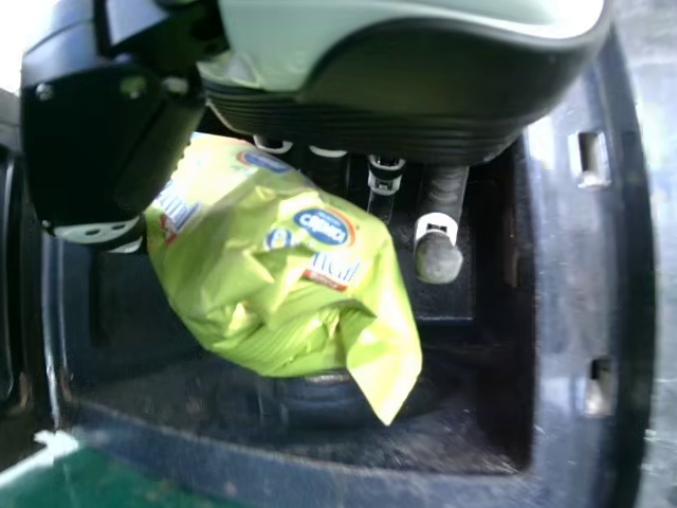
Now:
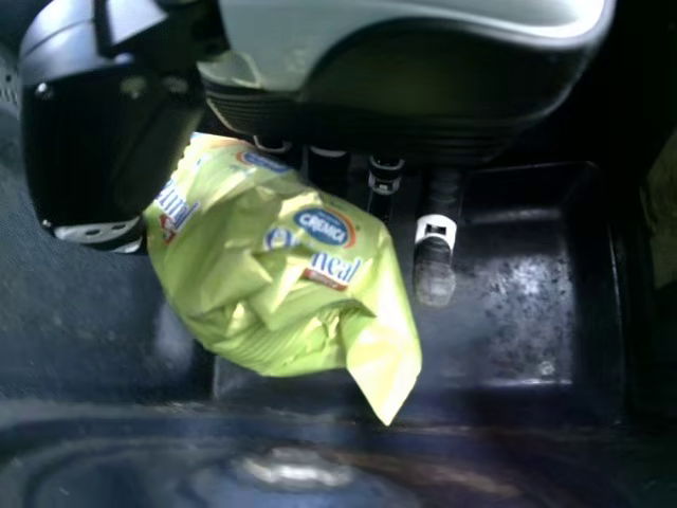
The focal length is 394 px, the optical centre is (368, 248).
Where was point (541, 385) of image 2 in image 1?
[452, 318]
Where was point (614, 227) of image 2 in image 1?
[497, 228]
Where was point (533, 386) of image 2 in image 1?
[448, 318]
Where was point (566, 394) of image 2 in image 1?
[467, 324]
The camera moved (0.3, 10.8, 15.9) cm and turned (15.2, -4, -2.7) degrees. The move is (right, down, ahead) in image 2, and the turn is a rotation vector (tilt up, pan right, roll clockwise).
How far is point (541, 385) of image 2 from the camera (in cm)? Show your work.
Match in image 1: (452, 318)
Lens distortion: too large to triangulate
Estimated depth ≈ 25.2 cm
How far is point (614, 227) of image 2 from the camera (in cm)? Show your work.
Match in image 1: (497, 228)
Lens distortion: too large to triangulate
Estimated depth ≈ 23.4 cm
